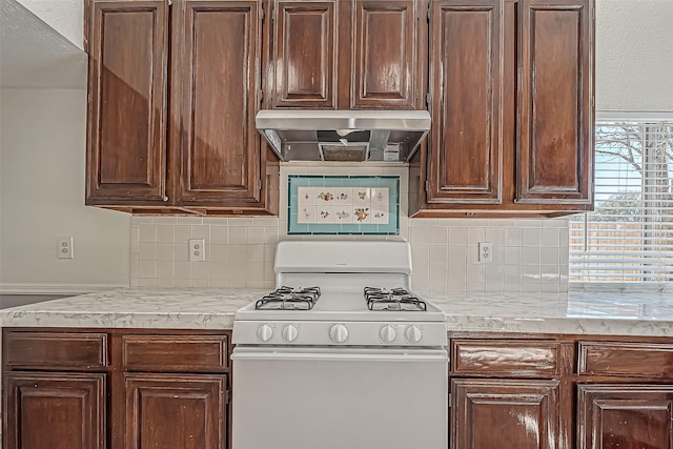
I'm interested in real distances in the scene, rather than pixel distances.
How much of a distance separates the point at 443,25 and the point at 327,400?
1.61m

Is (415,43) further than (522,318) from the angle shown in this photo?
Yes

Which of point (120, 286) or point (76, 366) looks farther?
point (120, 286)

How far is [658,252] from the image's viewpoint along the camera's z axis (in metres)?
2.31

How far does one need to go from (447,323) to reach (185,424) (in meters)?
1.03

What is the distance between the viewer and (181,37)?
1922mm

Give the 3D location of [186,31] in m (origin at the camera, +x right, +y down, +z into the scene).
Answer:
(-0.66, -0.85, 1.92)

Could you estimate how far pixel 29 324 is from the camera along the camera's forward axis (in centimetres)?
162

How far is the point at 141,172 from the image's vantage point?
192 cm

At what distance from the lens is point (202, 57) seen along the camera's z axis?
192 cm

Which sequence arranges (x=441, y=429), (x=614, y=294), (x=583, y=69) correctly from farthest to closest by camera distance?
1. (x=614, y=294)
2. (x=583, y=69)
3. (x=441, y=429)

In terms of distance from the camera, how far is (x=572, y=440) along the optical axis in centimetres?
157

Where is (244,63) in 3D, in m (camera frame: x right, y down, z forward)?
(-0.40, -0.71, 1.91)

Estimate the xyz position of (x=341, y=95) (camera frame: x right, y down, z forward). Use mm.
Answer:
(21, -568, 1916)

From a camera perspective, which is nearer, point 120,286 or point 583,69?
point 583,69

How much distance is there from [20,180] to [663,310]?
3.11 metres

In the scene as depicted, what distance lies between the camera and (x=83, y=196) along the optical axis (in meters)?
2.34

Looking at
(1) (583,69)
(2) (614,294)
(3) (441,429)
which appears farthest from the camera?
(2) (614,294)

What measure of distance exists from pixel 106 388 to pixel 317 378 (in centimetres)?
79

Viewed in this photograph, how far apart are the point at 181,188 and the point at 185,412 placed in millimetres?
921

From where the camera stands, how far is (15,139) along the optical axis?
2326 mm

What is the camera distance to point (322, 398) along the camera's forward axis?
1.56 meters

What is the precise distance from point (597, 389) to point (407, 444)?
71 centimetres
